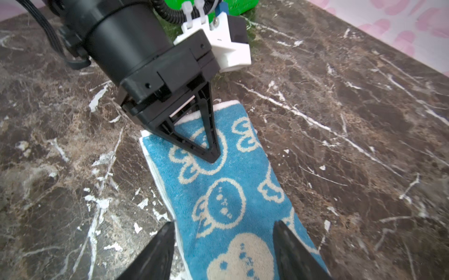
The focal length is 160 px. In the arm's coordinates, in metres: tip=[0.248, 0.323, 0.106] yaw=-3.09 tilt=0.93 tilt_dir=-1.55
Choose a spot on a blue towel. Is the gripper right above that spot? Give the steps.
Blue towel: pixel (226, 200)
Spot straight below the gripper: (218, 227)
Gap right in the picture ≈ 0.009 m
Gap up in the picture ≈ 0.025 m
Picture right, in the arm's axes = (cos(yaw), sin(yaw)) = (cos(-3.09), sin(-3.09)) = (-0.999, -0.052)
Picture up, in the arm's axes = (-sin(yaw), cos(yaw)) = (0.052, -0.999)
Move = gap right · picture right + gap up · picture up = 0.009 · (-0.999, -0.052) + 0.025 · (0.052, -0.999) = (-0.008, -0.025) m
New position = tip + move = (0.248, 0.323) + (-0.008, -0.025) = (0.240, 0.298) m
Length of the move = √((-0.008)² + (-0.025)²) = 0.026 m
Lined up (within 0.02 m)? 0.026 ≥ 0.02, so no
